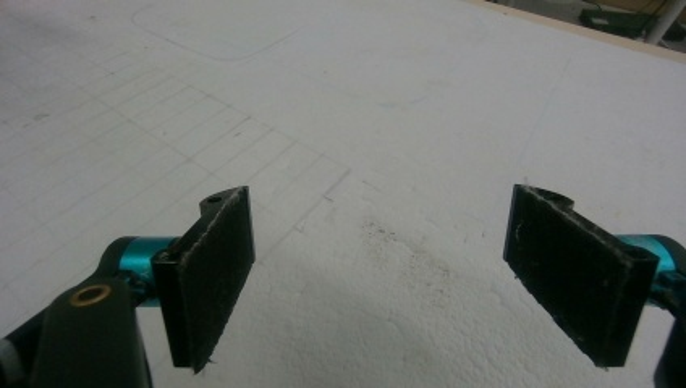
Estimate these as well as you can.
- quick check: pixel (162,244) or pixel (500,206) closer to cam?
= pixel (162,244)
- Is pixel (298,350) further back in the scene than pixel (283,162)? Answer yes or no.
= No
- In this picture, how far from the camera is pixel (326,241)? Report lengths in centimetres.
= 16.5
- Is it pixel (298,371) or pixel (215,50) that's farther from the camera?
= pixel (215,50)
